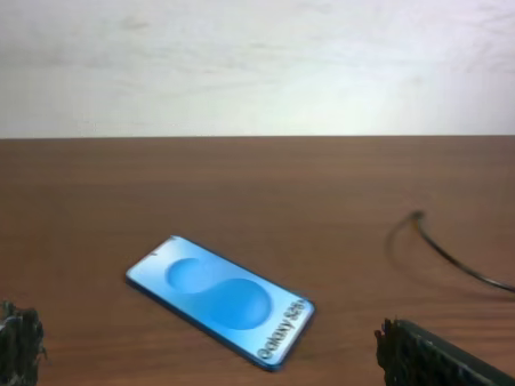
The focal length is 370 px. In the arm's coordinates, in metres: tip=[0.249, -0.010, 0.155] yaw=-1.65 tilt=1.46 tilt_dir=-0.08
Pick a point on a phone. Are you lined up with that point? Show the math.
Phone: at (238, 306)
Going straight down, the gripper lands: below the picture
Gap right in the picture ≈ 0.021 m
Gap up in the picture ≈ 0.155 m
Picture right, in the arm's axes = (cos(yaw), sin(yaw)) = (cos(-1.65), sin(-1.65)) = (-0.079, -0.997)
Picture up, in the arm's axes = (-sin(yaw), cos(yaw)) = (0.997, -0.079)
Move = gap right · picture right + gap up · picture up = 0.021 · (-0.079, -0.997) + 0.155 · (0.997, -0.079) = (0.153, -0.033) m
Goal = tip + move = (0.249, -0.010) + (0.153, -0.033) = (0.402, -0.043) m
Distance to move = √(0.153² + (-0.033)²) = 0.157 m
Lined up (within 0.02 m)? 0.157 ≥ 0.02, so no
